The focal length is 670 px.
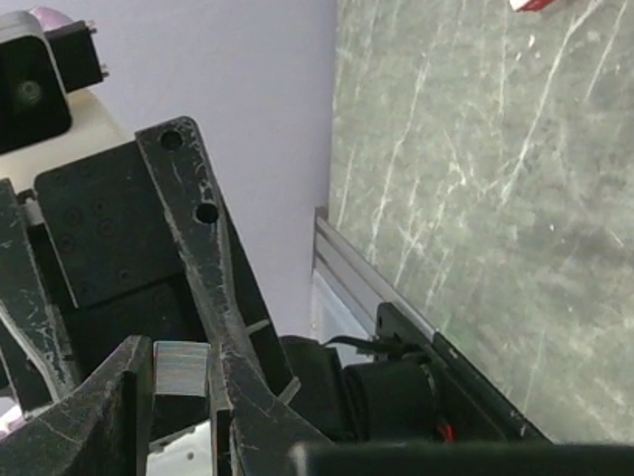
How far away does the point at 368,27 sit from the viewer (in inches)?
23.63

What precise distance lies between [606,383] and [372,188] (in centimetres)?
30.6

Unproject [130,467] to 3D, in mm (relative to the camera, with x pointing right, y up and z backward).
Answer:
(-31, -38, -106)

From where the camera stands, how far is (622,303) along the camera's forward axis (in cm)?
34.4

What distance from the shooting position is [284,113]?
708 mm

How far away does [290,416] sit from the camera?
9.3 cm

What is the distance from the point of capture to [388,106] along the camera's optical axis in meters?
0.576

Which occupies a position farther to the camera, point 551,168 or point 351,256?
point 351,256

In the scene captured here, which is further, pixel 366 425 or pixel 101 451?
pixel 366 425

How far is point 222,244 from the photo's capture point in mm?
204

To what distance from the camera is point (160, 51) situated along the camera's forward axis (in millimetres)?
648

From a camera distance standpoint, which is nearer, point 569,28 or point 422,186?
point 569,28

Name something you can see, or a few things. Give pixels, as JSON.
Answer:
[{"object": "short grey staple strip", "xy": [183, 368]}]

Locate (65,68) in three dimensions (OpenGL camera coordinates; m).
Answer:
(-0.090, 0.061, -0.233)

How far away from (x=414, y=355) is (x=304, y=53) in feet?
1.095

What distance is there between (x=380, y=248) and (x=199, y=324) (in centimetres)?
39.9

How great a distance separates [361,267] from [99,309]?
44.8 cm

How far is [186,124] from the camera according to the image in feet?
0.751
